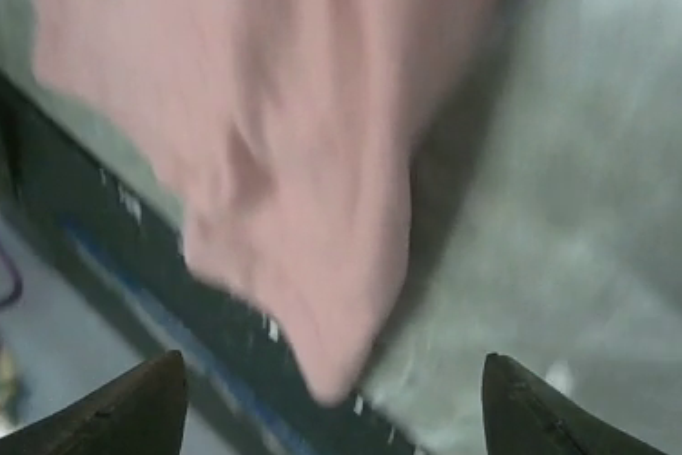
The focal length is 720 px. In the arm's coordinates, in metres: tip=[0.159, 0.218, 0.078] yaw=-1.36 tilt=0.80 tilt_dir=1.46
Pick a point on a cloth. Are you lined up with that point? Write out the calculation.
Cloth: at (267, 13)
Going straight down, the gripper lands at: (516, 242)
Error right in the picture ≈ -0.076 m
Error up in the picture ≈ 0.047 m
Picture right, in the arm's axes = (cos(yaw), sin(yaw)) = (cos(-1.36), sin(-1.36)) = (0.209, -0.978)
Picture up, in the arm's axes = (-sin(yaw), cos(yaw)) = (0.978, 0.209)
Move = error right * picture right + error up * picture up = -0.076 * (0.209, -0.978) + 0.047 * (0.978, 0.209) = (0.030, 0.084) m
Target = tip + move = (0.159, 0.218) + (0.030, 0.084) = (0.189, 0.302) m
Length of the move = sqrt(0.030^2 + 0.084^2) = 0.089 m
Lined up (within 0.02 m)? 0.089 >= 0.02, so no
